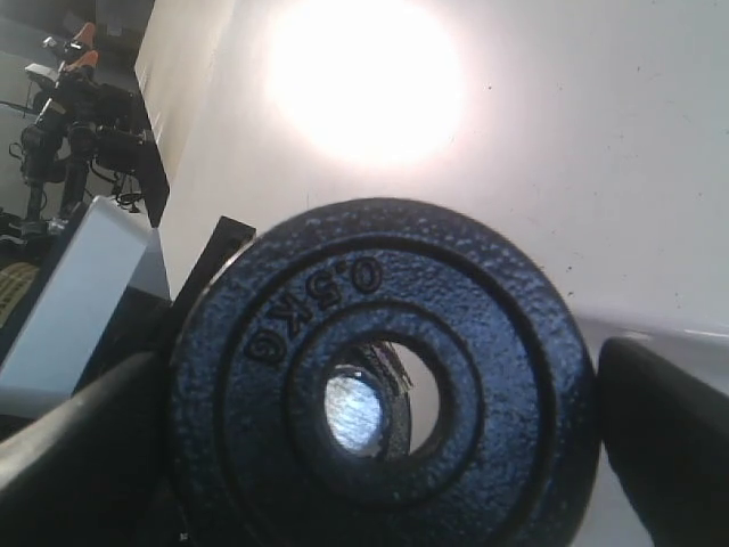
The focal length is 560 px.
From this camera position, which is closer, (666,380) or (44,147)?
(666,380)

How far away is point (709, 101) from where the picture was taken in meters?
0.203

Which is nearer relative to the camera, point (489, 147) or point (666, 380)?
point (666, 380)

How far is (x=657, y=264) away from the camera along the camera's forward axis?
205 millimetres

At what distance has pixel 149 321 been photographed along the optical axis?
0.759 ft

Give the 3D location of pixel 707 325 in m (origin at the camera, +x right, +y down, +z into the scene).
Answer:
(0.113, 0.025, 0.186)

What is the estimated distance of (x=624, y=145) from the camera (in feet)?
0.748

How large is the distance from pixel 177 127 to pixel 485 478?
1044 mm

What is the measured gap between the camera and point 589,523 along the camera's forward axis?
0.204 metres

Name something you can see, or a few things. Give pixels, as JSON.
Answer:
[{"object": "plate", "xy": [382, 382]}]

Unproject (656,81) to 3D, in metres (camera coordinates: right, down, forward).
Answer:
(0.115, -0.066, 0.223)

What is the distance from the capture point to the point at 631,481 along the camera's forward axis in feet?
0.336

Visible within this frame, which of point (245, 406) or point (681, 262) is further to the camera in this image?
point (681, 262)

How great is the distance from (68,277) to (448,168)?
0.209m

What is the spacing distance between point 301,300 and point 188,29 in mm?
1218

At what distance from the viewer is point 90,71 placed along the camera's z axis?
1392 millimetres

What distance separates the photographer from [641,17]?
0.774ft

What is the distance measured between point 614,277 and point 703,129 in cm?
6.1
